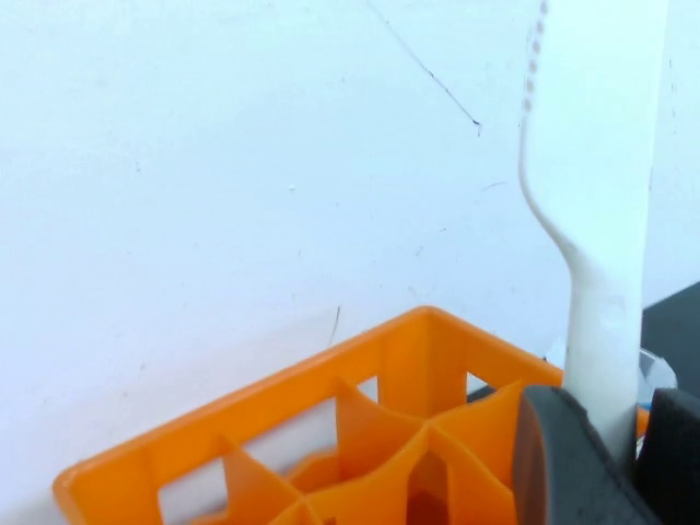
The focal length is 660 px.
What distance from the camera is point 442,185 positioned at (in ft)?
1.35

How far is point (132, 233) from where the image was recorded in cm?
30.8

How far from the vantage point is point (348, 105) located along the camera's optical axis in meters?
0.36

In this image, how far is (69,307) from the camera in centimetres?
30.2

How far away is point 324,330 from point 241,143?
12.6 centimetres

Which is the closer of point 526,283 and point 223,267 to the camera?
point 223,267

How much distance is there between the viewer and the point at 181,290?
33.2 cm

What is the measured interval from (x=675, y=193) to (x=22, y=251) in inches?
18.85

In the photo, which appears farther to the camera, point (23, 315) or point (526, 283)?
point (526, 283)

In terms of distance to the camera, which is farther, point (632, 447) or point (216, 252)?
point (216, 252)

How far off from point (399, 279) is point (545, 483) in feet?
1.10

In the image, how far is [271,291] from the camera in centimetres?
36.4

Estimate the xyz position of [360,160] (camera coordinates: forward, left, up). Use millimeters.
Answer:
(371, -8, 63)

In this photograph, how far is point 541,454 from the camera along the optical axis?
9.1 cm

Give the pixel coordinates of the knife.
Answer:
(596, 164)

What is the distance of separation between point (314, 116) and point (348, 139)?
0.03 m

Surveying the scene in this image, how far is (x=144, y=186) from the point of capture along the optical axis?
0.30m

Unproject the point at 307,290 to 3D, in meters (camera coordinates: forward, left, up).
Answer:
(0.378, 0.022, -0.011)
